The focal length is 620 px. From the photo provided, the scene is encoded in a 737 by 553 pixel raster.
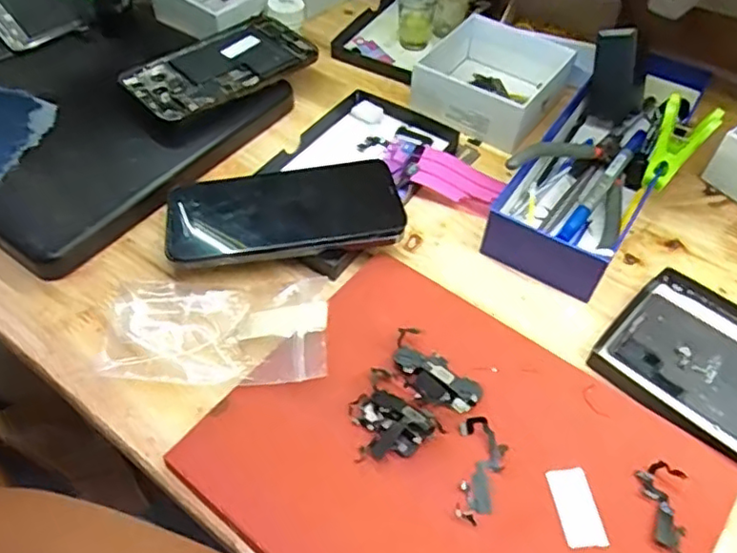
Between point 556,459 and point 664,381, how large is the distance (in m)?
0.090

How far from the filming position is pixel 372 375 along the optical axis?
0.361m

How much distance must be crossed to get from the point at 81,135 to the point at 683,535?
0.471 meters

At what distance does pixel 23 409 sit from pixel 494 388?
0.573m

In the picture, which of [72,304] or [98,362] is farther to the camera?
[72,304]

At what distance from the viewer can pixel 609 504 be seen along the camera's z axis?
326 millimetres

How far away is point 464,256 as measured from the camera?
439 mm

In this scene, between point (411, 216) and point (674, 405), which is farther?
point (411, 216)

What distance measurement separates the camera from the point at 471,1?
601 mm

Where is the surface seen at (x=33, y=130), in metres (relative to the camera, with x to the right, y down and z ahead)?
(-0.255, -0.111, 0.463)

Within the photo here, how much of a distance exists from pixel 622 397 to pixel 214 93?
1.202ft

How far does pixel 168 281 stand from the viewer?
1.329 ft

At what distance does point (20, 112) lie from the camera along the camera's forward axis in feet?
1.536

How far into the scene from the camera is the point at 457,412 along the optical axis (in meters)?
0.349

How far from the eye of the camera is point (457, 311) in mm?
397

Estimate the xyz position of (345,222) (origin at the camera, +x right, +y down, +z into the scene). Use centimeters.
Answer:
(-1.5, -3.6, 41.4)

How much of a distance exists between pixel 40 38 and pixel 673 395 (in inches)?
22.23

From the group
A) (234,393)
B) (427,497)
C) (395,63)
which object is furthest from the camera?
(395,63)

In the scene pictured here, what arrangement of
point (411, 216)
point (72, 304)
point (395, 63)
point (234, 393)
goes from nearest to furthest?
point (234, 393) → point (72, 304) → point (411, 216) → point (395, 63)

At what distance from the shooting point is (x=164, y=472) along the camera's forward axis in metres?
0.334

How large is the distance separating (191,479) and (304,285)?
5.38 inches

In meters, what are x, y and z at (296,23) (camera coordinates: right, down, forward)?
(-0.065, -0.231, 0.564)

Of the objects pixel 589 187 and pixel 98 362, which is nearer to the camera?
pixel 98 362
